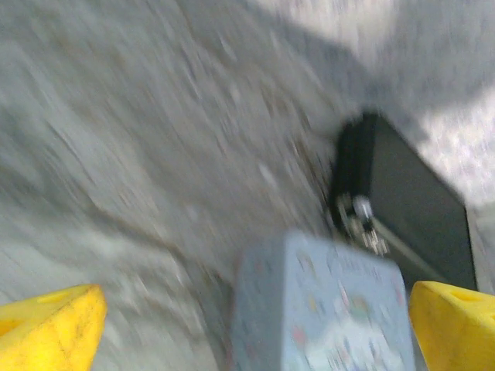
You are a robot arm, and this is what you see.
fingertips → the tin near [321, 309]:
6.8 inches
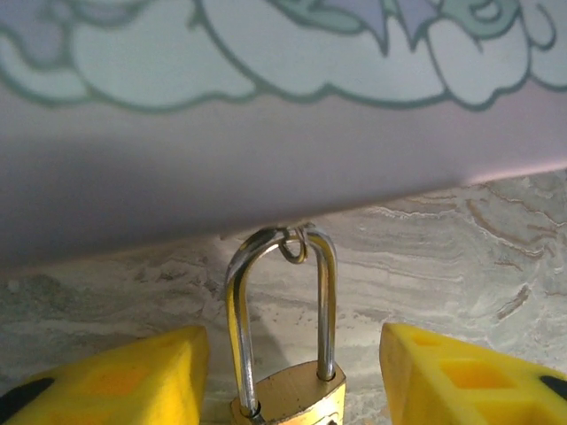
fingertips → the brass padlock near [288, 401]:
0.6 inches
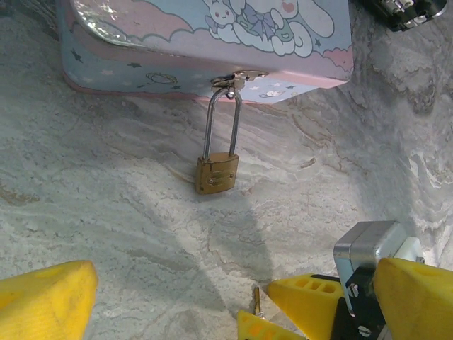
fingertips → the hasp near [237, 76]:
4.2 inches
